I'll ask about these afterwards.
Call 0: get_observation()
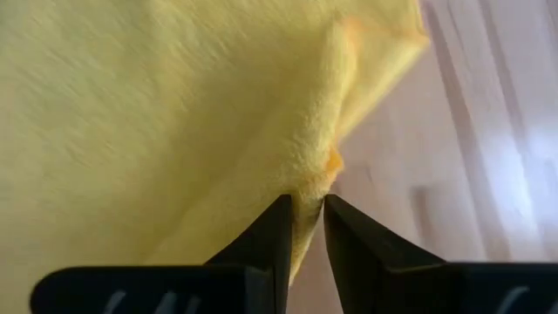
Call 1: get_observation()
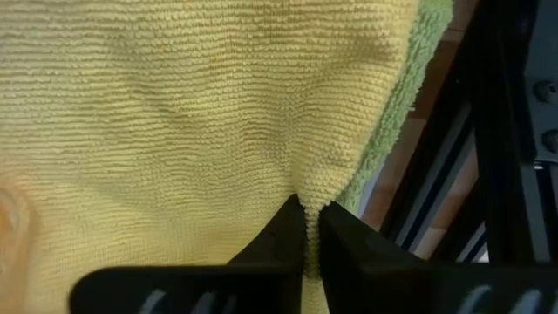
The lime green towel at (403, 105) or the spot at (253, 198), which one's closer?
Looks like the lime green towel at (403, 105).
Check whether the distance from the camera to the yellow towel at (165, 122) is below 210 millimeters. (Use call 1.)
Yes
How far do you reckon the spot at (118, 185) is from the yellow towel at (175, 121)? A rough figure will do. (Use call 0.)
roughly 40 millimeters
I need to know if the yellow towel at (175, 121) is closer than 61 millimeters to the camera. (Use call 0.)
No
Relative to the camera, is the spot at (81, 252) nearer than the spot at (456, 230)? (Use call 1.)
Yes
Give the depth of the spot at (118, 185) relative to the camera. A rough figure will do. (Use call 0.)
Its depth is about 130 millimeters.
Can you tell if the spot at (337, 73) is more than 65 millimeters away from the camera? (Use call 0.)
Yes
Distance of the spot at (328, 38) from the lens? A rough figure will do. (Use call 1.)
It's roughly 95 millimeters from the lens.
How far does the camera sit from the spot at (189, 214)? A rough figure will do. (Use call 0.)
It's 133 millimeters away.
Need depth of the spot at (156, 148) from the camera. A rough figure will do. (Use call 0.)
135 millimeters from the camera.
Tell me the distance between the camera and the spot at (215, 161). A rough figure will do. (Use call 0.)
Roughly 139 millimeters from the viewpoint.
